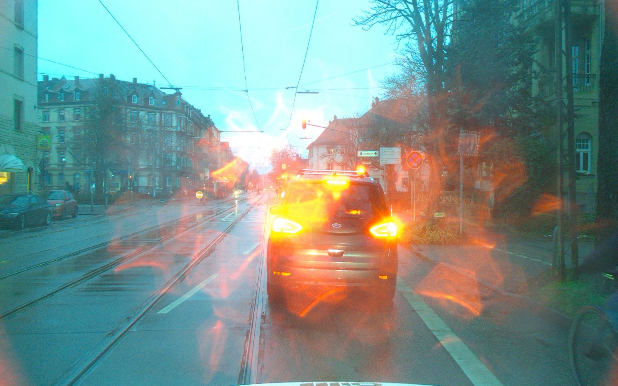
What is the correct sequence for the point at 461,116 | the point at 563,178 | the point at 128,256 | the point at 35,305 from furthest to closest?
the point at 461,116 → the point at 128,256 → the point at 563,178 → the point at 35,305

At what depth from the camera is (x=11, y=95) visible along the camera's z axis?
114 feet

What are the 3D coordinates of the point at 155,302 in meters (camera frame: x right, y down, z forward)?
(-2.17, 1.48, 7.14)

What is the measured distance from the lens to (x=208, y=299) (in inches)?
282

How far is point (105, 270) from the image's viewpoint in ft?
33.2

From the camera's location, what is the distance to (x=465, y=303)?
7.56 meters

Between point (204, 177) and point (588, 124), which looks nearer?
point (588, 124)

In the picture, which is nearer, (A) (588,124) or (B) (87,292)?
(B) (87,292)

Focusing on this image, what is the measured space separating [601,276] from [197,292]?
577cm

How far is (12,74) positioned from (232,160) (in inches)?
755

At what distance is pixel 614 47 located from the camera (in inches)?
282

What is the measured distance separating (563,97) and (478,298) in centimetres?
326

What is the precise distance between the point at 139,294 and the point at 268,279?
221 cm

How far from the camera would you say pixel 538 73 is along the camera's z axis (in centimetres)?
2173

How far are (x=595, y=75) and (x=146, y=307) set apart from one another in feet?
76.6

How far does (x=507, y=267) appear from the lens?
11.0 metres

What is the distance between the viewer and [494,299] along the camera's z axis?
796 cm

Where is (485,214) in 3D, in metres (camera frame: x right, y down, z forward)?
(7.08, 0.98, 21.48)

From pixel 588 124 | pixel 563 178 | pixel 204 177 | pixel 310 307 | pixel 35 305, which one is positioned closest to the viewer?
pixel 310 307

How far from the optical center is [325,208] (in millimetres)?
6770

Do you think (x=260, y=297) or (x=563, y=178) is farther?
(x=563, y=178)

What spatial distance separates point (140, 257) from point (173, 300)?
5.02 m

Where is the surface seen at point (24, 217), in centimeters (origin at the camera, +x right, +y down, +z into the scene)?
(-1234, 112, 2213)
